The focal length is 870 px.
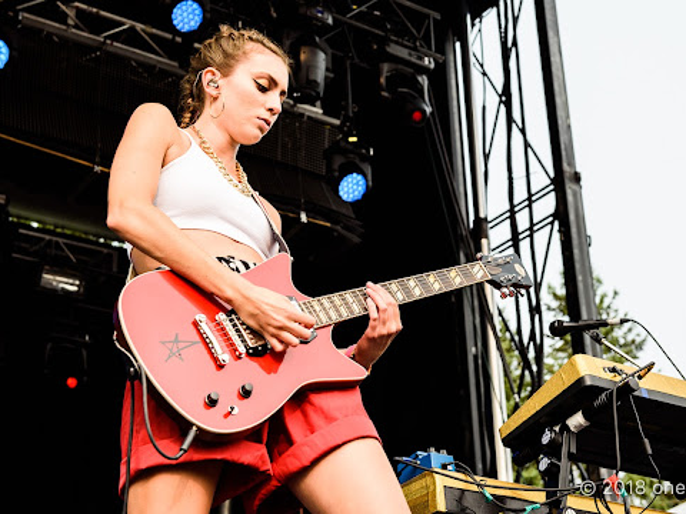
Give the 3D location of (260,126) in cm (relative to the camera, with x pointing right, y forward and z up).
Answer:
(-21, 226, 34)

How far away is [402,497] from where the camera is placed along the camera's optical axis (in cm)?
179

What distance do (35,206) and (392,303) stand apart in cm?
676

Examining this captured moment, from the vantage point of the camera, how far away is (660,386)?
2259 mm

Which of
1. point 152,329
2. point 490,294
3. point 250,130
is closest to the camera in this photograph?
point 152,329

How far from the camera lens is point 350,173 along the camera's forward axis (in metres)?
6.55

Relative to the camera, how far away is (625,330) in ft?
71.0

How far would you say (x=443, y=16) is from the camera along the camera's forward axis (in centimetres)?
697

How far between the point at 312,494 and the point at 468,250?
4497mm

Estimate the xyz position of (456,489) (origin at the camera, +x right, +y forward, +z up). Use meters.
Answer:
(0.31, 2.35, -0.63)

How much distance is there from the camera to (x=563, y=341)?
17561mm

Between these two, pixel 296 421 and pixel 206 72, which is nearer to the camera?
pixel 296 421

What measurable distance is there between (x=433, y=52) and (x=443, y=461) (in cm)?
472

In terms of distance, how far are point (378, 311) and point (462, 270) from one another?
58 cm

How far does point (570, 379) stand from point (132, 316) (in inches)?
43.4

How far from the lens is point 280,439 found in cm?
187

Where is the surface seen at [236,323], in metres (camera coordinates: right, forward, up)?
(-0.23, 1.88, -0.14)

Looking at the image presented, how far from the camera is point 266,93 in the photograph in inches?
89.4

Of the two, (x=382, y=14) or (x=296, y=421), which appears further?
(x=382, y=14)

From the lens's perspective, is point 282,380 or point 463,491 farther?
point 463,491

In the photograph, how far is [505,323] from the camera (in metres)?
5.47

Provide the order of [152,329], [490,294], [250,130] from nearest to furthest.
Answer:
[152,329] < [250,130] < [490,294]

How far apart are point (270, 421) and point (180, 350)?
278mm
